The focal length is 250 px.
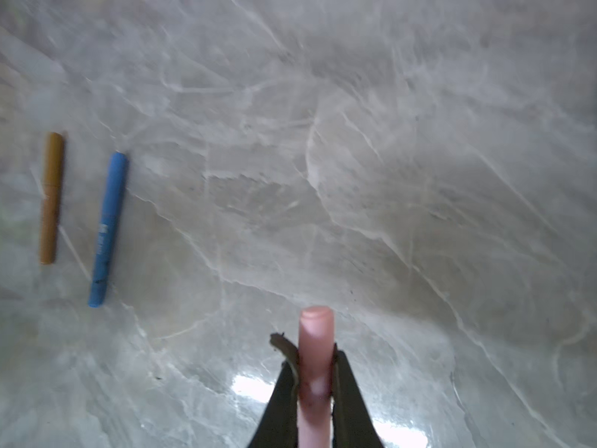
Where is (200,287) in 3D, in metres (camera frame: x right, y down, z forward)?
(-0.080, 0.049, 0.214)

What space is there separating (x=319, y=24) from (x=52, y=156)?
1.043 feet

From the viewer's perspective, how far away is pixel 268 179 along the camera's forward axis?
204 millimetres

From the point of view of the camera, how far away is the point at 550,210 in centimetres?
13.6

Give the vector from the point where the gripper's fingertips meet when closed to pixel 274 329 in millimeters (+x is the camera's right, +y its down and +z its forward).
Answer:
(-21, 22, 92)

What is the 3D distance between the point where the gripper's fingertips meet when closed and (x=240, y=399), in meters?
0.127

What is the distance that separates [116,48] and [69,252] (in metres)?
0.219

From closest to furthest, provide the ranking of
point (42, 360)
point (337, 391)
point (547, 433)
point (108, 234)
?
point (337, 391)
point (547, 433)
point (108, 234)
point (42, 360)

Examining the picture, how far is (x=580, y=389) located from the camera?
121mm

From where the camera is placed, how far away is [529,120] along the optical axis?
14.5cm

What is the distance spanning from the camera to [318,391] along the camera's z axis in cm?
8.7

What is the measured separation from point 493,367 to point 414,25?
8.53 inches

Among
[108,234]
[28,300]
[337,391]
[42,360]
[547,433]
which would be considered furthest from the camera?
[28,300]

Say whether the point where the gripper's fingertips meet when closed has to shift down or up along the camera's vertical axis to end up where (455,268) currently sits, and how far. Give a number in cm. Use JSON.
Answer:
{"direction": "up", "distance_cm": 2.4}

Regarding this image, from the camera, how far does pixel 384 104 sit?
7.01 inches

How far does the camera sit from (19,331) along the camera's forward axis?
29.1 cm

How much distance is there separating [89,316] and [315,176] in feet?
0.830

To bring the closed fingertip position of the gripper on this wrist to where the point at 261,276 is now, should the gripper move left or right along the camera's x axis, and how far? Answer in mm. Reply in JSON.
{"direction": "left", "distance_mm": 32}

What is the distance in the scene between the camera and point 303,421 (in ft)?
0.299

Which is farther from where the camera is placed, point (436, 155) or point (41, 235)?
point (41, 235)

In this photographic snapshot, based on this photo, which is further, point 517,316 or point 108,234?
point 108,234

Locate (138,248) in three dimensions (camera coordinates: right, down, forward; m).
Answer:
(-0.149, 0.021, 0.245)

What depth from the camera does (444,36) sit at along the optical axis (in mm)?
169

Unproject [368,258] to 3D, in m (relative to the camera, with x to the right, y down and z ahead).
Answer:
(0.048, 0.022, 0.169)

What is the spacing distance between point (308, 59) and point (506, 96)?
0.473ft

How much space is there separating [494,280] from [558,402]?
2.45 inches

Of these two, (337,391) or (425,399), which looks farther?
(425,399)
